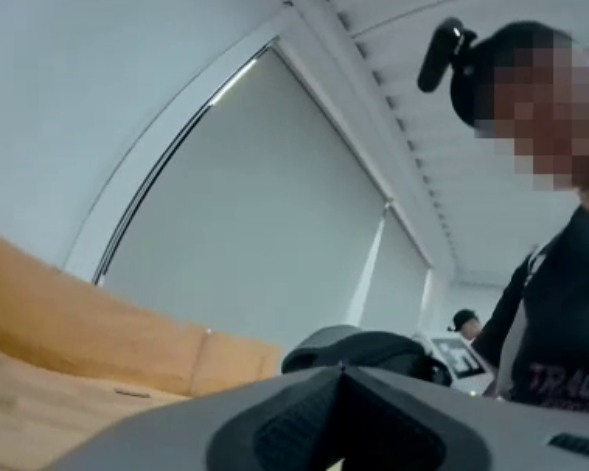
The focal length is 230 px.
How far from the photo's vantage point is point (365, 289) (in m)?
1.966

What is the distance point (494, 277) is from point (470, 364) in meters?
4.211

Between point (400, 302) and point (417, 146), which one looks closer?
point (417, 146)

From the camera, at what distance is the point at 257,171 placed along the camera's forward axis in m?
1.256

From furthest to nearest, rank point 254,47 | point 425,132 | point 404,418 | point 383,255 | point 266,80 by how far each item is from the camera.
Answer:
point 383,255, point 425,132, point 266,80, point 254,47, point 404,418

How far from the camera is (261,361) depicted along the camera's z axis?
1.025 m

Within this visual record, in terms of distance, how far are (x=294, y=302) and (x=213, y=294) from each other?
0.520 metres

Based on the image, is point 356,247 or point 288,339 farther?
point 356,247

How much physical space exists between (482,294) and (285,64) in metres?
4.110

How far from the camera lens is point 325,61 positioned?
1.423 m

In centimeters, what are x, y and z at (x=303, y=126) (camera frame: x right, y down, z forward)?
(4.7, -73.5, 151.8)

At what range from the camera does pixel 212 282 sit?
1.058 metres

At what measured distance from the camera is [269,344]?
41.99 inches

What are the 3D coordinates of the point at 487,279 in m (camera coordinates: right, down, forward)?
(3.174, 0.696, 3.017)

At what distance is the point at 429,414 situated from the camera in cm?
5.1

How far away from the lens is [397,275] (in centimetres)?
244.6

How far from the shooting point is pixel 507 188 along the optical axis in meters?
1.759

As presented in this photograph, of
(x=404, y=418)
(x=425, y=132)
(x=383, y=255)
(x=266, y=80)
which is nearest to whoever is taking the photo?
(x=404, y=418)

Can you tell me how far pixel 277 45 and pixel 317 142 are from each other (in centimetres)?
71.0

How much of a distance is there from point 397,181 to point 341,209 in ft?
2.753

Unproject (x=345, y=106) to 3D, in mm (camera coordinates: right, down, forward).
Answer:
(361, -994, 1644)

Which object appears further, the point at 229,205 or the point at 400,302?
the point at 400,302

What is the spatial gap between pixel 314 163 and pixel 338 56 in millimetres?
786
